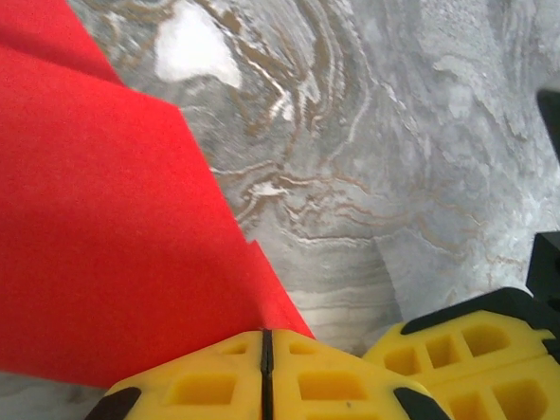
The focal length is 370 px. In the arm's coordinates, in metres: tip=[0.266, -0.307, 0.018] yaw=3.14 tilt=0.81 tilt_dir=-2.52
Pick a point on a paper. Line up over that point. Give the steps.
Paper: pixel (78, 201)
Where the gripper would land: (254, 345)
Error right in the picture: about -0.044 m
Error up in the picture: about 0.037 m
Picture right, in the arm's axes = (cos(yaw), sin(yaw)) = (cos(3.14), sin(3.14)) = (-1.000, 0.002)
Picture up, in the arm's axes = (-sin(yaw), cos(yaw)) = (-0.002, -1.000)
Move = error right * picture right + error up * picture up = -0.044 * (-1.000, 0.002) + 0.037 * (-0.002, -1.000) = (0.044, -0.037) m
New position = tip + move = (0.266, -0.307) + (0.044, -0.037) = (0.310, -0.344) m
Distance to move = sqrt(0.044^2 + (-0.037)^2) = 0.057 m
Lined up before moving (within 0.02 m)? 0.057 >= 0.02, so no
